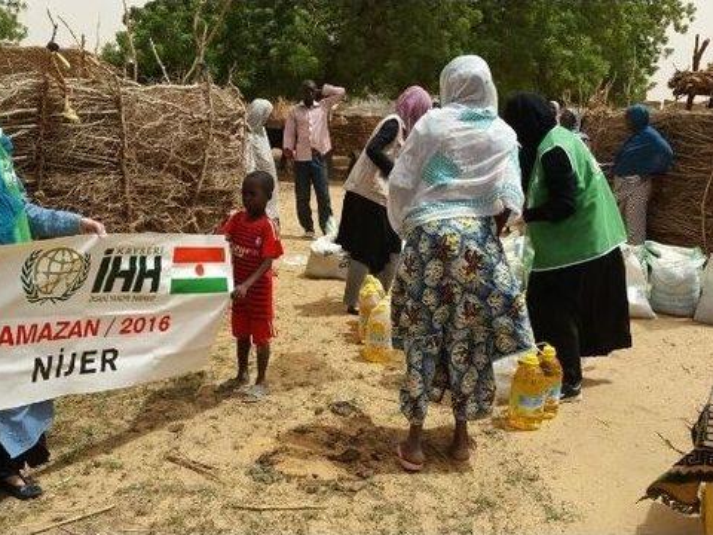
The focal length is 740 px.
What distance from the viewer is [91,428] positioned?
378cm

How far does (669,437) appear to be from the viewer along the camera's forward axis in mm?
3978

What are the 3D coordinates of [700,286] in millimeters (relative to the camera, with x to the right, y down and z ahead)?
(2818, 153, 6174)

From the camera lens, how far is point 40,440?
10.7 feet

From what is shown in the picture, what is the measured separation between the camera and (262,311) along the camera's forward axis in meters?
4.06

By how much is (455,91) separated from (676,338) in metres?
3.38

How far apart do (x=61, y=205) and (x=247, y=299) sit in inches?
69.5

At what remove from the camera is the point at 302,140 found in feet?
29.9

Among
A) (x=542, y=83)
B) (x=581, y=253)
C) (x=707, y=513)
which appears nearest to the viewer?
(x=707, y=513)

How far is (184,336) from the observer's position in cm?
349

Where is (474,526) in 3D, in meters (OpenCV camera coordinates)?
(0.49, 1.07, 3.06)

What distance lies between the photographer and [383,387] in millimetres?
4506

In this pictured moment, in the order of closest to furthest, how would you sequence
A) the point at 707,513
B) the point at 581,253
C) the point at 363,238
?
the point at 707,513 → the point at 581,253 → the point at 363,238

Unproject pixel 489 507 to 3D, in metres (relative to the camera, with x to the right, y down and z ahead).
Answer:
(0.57, 1.03, 3.21)

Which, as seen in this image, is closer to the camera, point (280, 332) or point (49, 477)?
point (49, 477)

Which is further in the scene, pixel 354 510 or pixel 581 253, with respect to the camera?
pixel 581 253

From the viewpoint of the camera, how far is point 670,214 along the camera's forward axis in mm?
7584

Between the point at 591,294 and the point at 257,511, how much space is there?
2407 millimetres

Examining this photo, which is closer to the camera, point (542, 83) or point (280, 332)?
point (280, 332)

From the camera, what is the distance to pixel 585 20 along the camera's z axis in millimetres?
18701

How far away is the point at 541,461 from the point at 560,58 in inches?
608

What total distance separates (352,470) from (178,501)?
0.81m

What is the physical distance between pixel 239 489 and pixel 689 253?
4718mm
